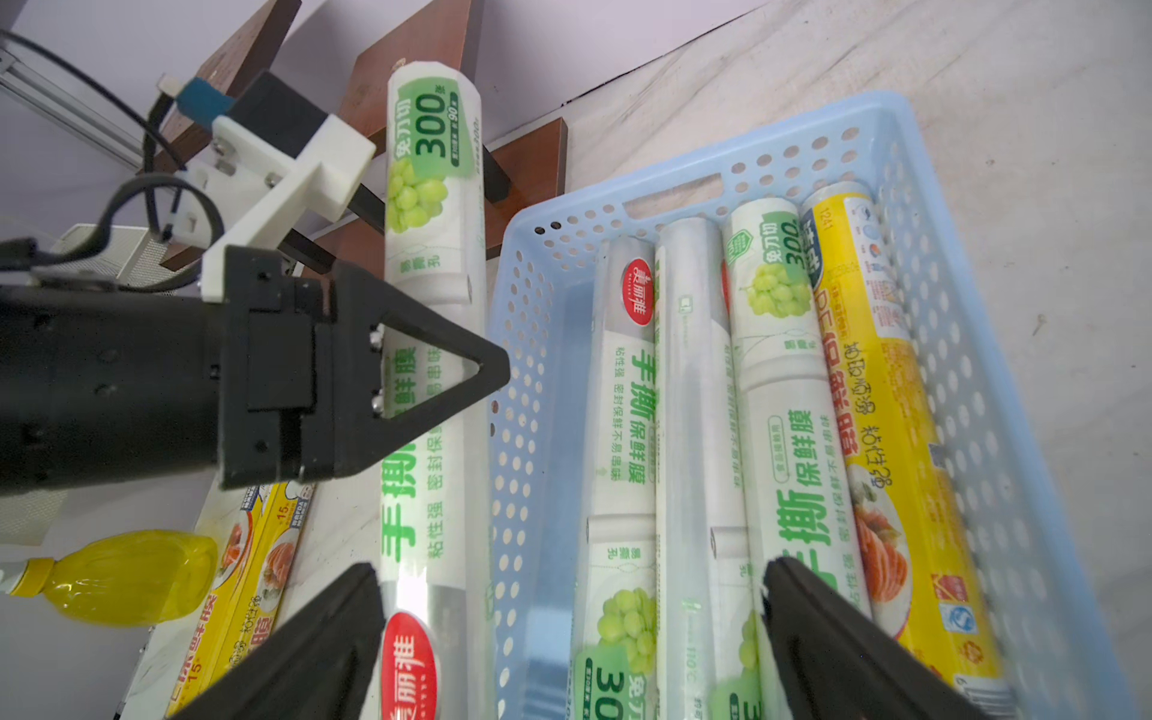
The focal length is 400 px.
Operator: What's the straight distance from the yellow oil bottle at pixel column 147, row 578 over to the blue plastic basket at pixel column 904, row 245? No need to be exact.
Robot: 75 centimeters
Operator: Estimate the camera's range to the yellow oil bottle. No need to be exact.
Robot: 45 centimeters
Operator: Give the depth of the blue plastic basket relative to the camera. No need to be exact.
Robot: 21 centimeters
